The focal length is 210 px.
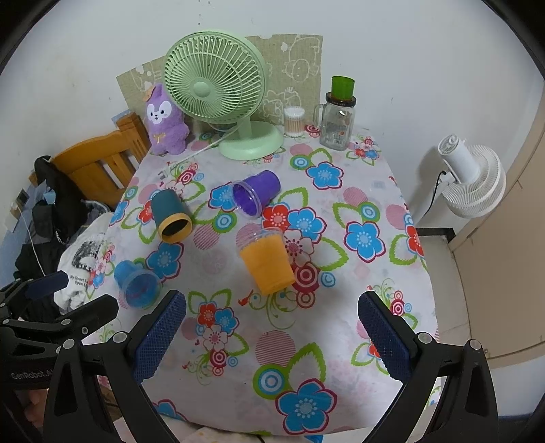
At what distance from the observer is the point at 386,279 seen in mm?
310

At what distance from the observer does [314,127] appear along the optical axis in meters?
0.560

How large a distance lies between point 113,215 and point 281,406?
564 millimetres

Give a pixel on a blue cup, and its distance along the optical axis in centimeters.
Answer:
[136,286], 28.7 centimeters

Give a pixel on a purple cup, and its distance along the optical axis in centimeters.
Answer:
[255, 194], 34.1 centimeters

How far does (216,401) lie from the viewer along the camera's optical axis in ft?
0.750

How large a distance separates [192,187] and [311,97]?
412mm

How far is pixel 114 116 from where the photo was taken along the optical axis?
1.605ft

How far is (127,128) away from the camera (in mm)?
493

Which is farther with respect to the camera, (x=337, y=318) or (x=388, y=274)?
(x=388, y=274)

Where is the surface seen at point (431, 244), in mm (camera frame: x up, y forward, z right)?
(-74, 1111, 1080)

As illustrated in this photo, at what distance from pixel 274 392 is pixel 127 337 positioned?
0.260 m

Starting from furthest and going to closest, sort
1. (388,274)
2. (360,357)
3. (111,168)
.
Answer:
(111,168) > (388,274) > (360,357)

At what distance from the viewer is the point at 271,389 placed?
0.238 meters

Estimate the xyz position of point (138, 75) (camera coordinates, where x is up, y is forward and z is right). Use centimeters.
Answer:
(46.3, 39.1, -39.0)

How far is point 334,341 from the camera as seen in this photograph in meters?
0.269

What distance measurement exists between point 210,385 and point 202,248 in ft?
0.787

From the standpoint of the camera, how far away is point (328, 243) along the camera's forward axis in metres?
0.356

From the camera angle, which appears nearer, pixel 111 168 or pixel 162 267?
pixel 162 267

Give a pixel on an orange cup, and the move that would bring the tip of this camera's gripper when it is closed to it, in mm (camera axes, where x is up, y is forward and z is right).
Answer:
[267, 260], offset (-1, 157, -5)
